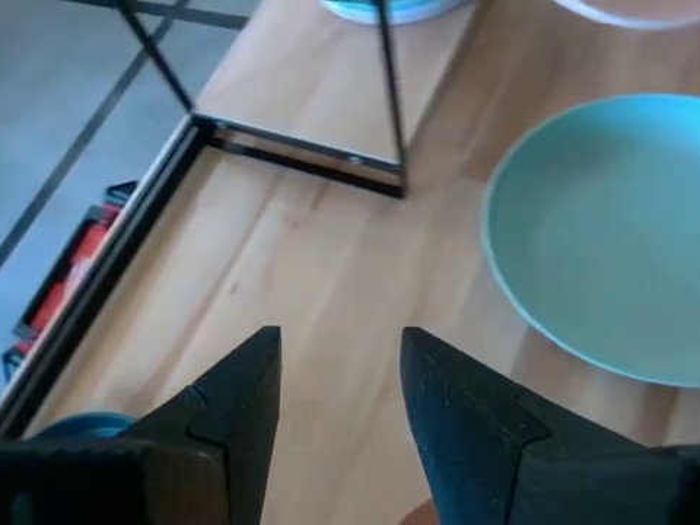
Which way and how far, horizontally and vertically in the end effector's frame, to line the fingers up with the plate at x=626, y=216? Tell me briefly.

You'd move 210 millimeters to the right and 22 millimeters down.

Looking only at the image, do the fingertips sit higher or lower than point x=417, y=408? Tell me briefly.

The fingertips are higher in the image.

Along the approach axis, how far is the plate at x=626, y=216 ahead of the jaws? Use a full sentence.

In the pointing direction, the distance still to close between the jaws and the plate at x=626, y=216 is 217 millimeters.

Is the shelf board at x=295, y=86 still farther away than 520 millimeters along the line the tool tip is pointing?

No

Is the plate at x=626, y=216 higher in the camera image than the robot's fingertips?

Yes.

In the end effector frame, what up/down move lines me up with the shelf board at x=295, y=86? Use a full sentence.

For the arm to point straight at the shelf board at x=295, y=86, its up/down shift in the gripper's own frame is 62 millimeters up.

